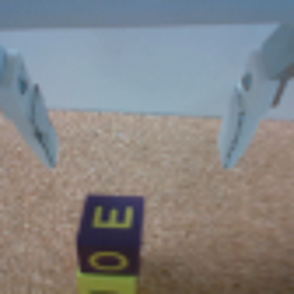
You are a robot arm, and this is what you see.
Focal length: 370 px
[request] Can the hand, opened 2 cm, get around the dark purple cube seen at (110, 236)? Answer yes or no.
[reply] No.
